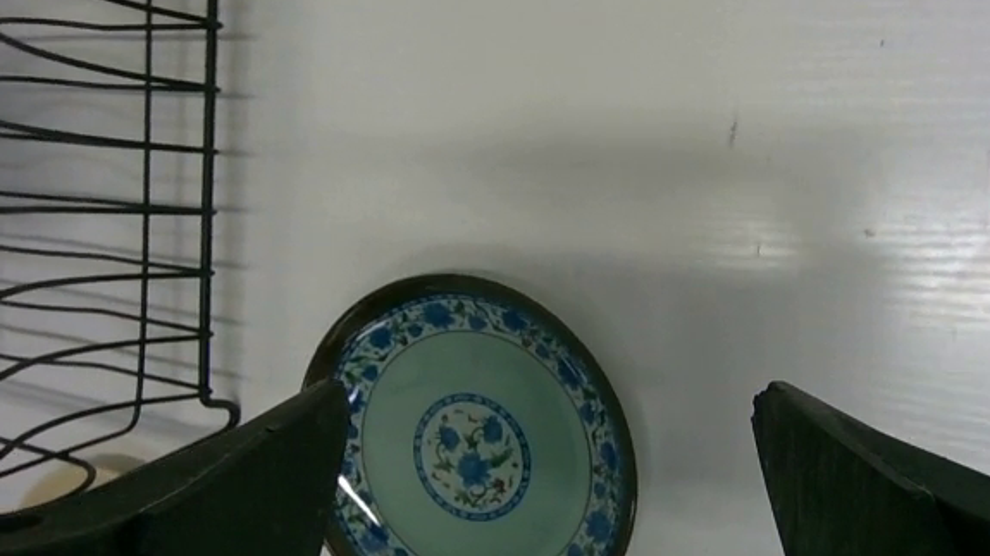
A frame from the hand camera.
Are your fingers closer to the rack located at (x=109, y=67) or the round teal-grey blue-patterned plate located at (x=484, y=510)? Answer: round teal-grey blue-patterned plate
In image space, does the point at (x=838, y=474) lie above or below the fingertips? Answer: below
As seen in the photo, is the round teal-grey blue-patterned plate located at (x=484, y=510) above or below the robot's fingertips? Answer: below
